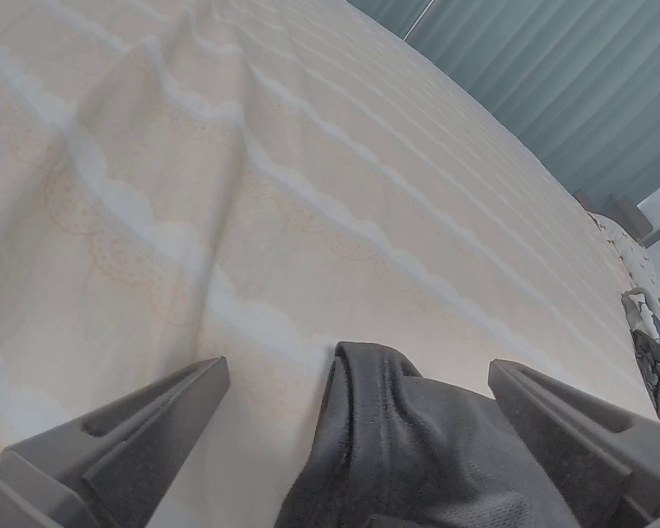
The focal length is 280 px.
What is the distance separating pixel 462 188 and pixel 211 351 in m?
0.286

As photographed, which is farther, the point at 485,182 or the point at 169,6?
the point at 485,182

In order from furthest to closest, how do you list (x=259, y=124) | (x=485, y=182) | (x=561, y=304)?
(x=485, y=182) → (x=561, y=304) → (x=259, y=124)

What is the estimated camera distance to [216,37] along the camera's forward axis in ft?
0.653

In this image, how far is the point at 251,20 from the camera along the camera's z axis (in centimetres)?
26.3

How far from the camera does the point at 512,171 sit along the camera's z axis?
48.5 cm

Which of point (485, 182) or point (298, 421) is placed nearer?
point (298, 421)

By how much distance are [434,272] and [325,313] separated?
0.090 m

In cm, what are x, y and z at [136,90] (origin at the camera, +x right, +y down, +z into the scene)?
(-10.7, -8.9, 12.1)

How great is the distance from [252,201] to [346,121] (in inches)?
5.52

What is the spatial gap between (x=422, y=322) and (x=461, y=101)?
752 millimetres

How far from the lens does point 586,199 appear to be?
126.5 cm

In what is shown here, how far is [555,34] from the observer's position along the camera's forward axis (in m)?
0.768

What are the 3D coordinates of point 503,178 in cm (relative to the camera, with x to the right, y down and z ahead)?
(28.8, -13.8, 40.6)

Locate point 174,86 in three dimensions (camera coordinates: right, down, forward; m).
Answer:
(-0.100, -0.106, 0.145)

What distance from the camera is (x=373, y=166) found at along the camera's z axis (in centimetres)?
20.8

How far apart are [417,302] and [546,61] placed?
4.933ft

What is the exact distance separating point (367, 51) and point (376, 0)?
983 mm

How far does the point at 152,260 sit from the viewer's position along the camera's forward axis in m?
0.098

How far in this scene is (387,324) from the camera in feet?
0.457

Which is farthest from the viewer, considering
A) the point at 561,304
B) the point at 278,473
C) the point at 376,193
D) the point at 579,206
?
the point at 579,206

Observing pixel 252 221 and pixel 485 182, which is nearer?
pixel 252 221

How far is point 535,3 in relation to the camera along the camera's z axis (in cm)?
71.0
